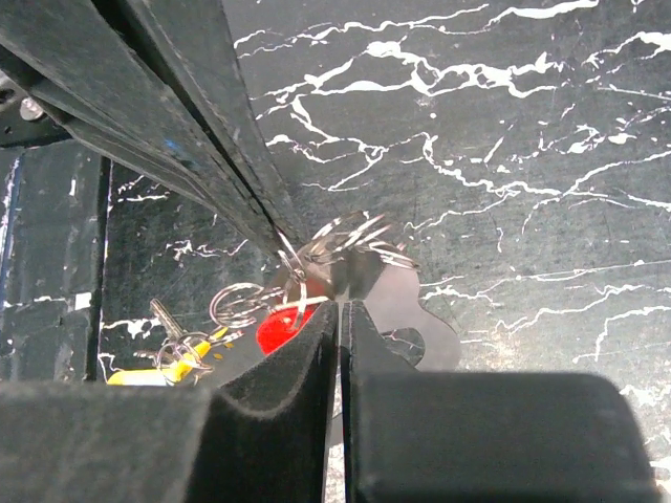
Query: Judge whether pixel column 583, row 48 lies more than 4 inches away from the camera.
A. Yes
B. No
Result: A
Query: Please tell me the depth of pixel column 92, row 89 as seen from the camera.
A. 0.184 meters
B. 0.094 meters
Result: B
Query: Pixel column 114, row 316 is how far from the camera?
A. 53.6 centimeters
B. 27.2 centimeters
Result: B
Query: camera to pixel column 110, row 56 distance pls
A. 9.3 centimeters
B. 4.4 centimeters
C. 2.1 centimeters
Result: A
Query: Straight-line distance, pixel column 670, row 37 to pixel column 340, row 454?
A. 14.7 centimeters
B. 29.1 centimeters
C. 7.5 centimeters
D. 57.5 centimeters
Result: B
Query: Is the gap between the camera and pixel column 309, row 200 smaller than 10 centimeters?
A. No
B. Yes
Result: A
